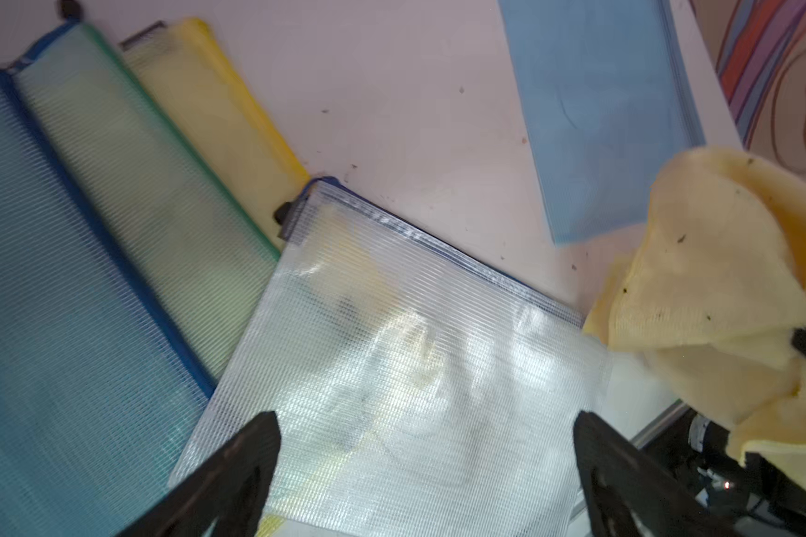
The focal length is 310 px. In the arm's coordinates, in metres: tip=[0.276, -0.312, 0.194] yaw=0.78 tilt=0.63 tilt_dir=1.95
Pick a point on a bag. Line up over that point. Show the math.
Bag: at (409, 356)
Going straight down, the gripper lands at: (363, 341)
Error right in the picture ≈ 0.040 m
Error up in the picture ≈ -0.014 m
Picture right, in the arm's axes = (cos(yaw), sin(yaw)) = (cos(0.78), sin(0.78)) = (0.711, 0.703)
Picture up, in the arm's axes = (-sin(yaw), cos(yaw)) = (-0.703, 0.711)
Move = error right × picture right + error up × picture up = 0.040 × (0.711, 0.703) + (-0.014) × (-0.703, 0.711) = (0.038, 0.018) m
Target = tip + move = (0.276, -0.312) + (0.038, 0.018) = (0.314, -0.294) m
Distance to move = √(0.038² + 0.018²) = 0.042 m
Lined up before moving (within 0.02 m)? 0.042 ≥ 0.02, so no
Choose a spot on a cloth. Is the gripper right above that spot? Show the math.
Cloth: at (713, 278)
Going straight down, the gripper lands at: (363, 341)
Error right in the picture ≈ 0.233 m
Error up in the picture ≈ 0.048 m
Picture right, in the arm's axes = (cos(yaw), sin(yaw)) = (cos(0.78), sin(0.78)) = (0.711, 0.703)
Picture up, in the arm's axes = (-sin(yaw), cos(yaw)) = (-0.703, 0.711)
Move = error right × picture right + error up × picture up = 0.233 × (0.711, 0.703) + 0.048 × (-0.703, 0.711) = (0.132, 0.198) m
Target = tip + move = (0.276, -0.312) + (0.132, 0.198) = (0.408, -0.114) m
Distance to move = √(0.132² + 0.198²) = 0.238 m
Lined up (within 0.02 m)? 0.238 ≥ 0.02, so no
